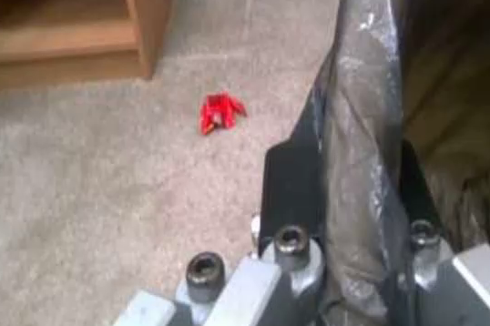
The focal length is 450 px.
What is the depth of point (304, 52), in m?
0.991
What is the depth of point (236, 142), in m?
0.811
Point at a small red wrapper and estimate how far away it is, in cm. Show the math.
Position in the image: (221, 111)
Opposite edges: (199, 117), (243, 105)
Size in pixels = sqrt((243 - 199)^2 + (117 - 105)^2) = 46 px
Physical size ≈ 8.5 cm
Distance from the camera = focal length * physical size / size in pixels = 450 * 8.5 / 46 = 83.2 cm
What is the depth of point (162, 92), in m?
0.916
